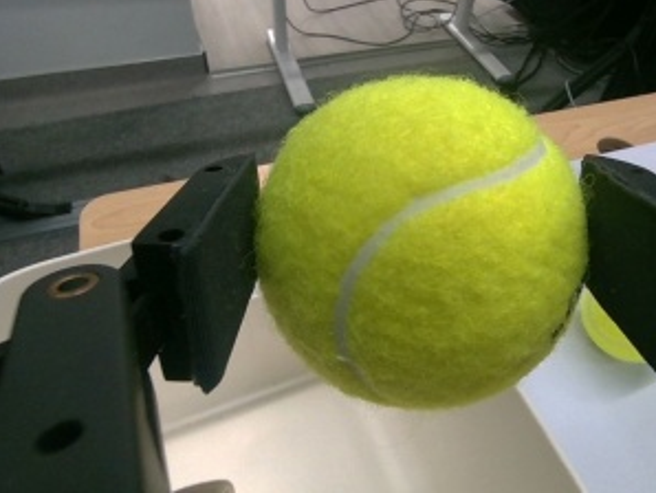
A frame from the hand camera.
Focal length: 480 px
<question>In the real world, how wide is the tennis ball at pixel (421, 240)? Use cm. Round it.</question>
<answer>7 cm</answer>
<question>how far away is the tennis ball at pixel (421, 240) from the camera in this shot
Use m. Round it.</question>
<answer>0.08 m</answer>
